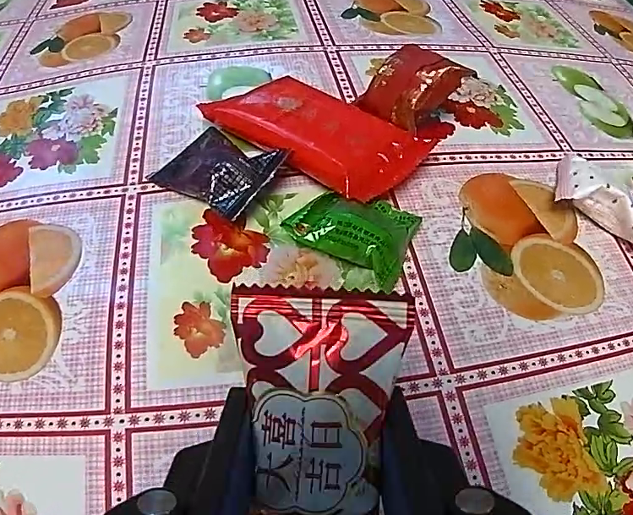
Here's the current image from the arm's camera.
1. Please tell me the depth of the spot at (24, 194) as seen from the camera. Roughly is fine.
~0.25 metres.
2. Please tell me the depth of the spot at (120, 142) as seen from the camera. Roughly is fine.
~0.27 metres.
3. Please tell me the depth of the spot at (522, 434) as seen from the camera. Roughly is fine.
~0.18 metres.
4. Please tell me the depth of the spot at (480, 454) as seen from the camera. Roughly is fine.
~0.17 metres.
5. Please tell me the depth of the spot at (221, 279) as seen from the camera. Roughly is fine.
~0.22 metres.
